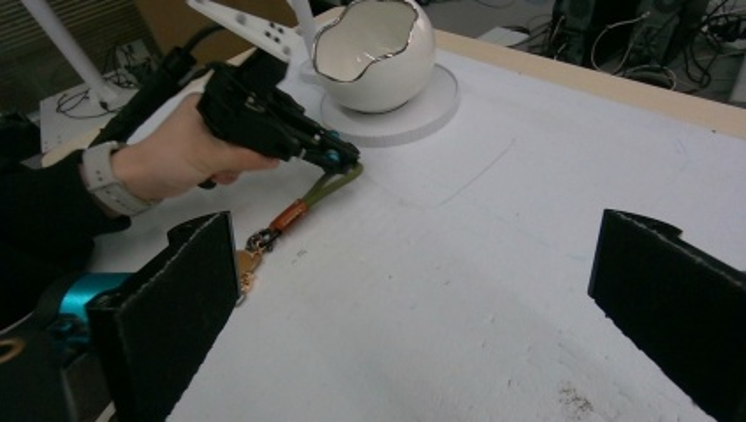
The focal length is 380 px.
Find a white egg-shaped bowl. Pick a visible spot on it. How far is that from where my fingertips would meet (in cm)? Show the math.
Where the fingertips would meet: at (402, 232), depth ≈ 11.2 cm
White egg-shaped bowl: at (396, 32), depth ≈ 42.2 cm
Forward = object depth − fingertip depth = 42.2 − 11.2 = 31.0 cm
Right of the fingertips ≈ 1.8 cm
Down from the fingertips ≈ -20.4 cm
Total distance = √(forward² + right² + down²) = √(31.0² + 1.8² + (-20.4)²) = 37.2 cm
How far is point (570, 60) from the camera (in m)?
1.488
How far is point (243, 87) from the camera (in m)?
0.293
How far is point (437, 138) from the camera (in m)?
0.407
